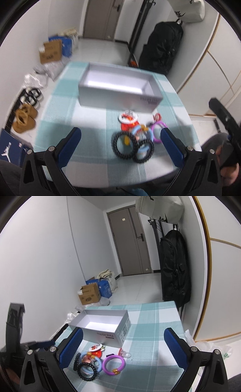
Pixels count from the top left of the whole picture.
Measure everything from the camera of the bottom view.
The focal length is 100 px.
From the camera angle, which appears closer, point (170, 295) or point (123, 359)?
point (123, 359)

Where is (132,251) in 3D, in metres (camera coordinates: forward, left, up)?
(2.377, -0.316, 1.129)

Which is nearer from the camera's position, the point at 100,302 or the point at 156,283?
the point at 100,302

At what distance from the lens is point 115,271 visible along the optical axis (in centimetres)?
259.6

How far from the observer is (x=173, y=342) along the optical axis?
0.245 feet

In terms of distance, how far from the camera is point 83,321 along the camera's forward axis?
0.34 meters

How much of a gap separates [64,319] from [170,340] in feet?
4.11

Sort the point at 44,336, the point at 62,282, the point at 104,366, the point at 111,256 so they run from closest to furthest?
the point at 104,366 → the point at 44,336 → the point at 62,282 → the point at 111,256

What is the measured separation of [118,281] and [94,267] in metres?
0.85

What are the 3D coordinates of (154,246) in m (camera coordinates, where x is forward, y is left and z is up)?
(2.111, -0.848, 1.211)

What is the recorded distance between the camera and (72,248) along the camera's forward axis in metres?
1.20

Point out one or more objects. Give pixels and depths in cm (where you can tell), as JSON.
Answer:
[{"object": "box", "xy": [99, 326], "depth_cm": 33.6}, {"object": "bracelets", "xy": [90, 363]}]

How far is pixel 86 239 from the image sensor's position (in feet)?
4.90

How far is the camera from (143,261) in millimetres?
2413

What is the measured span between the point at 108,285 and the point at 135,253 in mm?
1360

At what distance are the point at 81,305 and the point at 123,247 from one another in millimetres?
1937

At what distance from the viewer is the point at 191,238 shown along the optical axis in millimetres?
281

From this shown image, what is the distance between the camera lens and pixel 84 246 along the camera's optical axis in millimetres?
1460
